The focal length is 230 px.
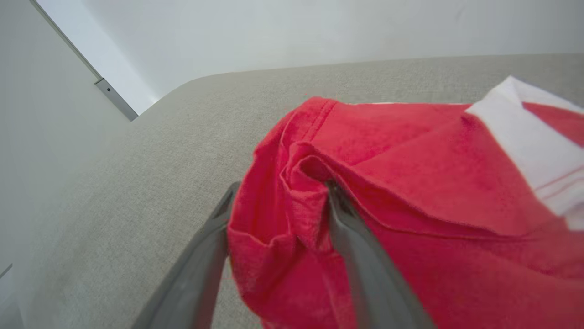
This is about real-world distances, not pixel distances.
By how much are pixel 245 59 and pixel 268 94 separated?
1.208 feet

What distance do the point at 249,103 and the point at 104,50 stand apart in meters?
1.001

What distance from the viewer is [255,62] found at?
1.912ft

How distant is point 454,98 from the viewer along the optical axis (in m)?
0.167

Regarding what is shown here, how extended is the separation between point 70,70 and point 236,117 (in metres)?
1.009

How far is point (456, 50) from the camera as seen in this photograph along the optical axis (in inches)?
14.25

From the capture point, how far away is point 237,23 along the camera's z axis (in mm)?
524

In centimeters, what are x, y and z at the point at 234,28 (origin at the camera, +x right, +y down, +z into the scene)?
(-14.2, -37.6, 54.0)

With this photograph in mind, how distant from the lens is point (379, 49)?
421 millimetres

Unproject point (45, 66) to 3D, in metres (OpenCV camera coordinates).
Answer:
(-0.854, -0.398, 0.719)

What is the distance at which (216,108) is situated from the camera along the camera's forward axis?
34.2 centimetres

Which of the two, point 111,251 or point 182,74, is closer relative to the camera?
point 111,251

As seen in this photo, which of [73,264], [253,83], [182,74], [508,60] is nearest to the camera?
[508,60]

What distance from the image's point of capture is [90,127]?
0.904m

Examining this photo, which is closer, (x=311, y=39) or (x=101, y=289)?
(x=101, y=289)

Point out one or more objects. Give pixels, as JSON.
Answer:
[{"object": "garment", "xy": [388, 151]}]

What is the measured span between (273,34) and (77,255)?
53.1 centimetres

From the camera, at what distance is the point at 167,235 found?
194 mm
